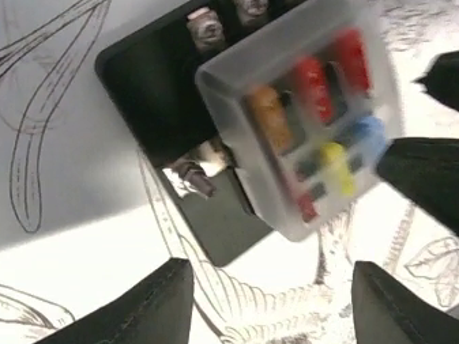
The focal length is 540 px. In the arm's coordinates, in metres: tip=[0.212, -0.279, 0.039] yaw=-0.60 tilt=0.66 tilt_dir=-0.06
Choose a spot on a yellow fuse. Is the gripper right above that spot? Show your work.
Yellow fuse: pixel (333, 152)
Spot straight below the gripper: (195, 211)
Gap right in the image ≈ 0.031 m
Gap up in the image ≈ 0.025 m
Image right, in the arm's axes = (cos(yaw), sin(yaw)) = (cos(-0.60), sin(-0.60)) = (0.825, -0.565)
Image up, in the arm's axes = (-sin(yaw), cos(yaw)) = (0.565, 0.825)
Move = gap right × image right + gap up × image up = 0.031 × (0.825, -0.565) + 0.025 × (0.565, 0.825) = (0.040, 0.003) m
Goal = tip + move = (0.212, -0.279) + (0.040, 0.003) = (0.252, -0.276) m
Distance to move = √(0.040² + 0.003²) = 0.040 m
Lined up (within 0.02 m)? 0.040 ≥ 0.02, so no
